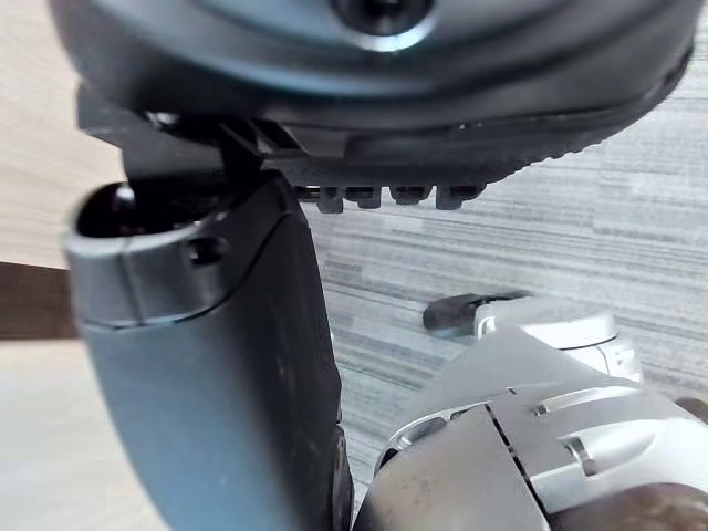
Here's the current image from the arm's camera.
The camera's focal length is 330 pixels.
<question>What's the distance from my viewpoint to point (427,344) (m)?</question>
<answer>~0.622 m</answer>
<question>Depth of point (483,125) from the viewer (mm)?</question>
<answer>~59 mm</answer>
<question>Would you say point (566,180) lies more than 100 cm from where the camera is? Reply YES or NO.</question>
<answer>NO</answer>
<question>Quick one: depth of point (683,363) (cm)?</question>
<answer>~47.2 cm</answer>
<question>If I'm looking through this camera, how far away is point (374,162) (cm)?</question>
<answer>~7.5 cm</answer>
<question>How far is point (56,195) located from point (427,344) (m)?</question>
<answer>~0.577 m</answer>
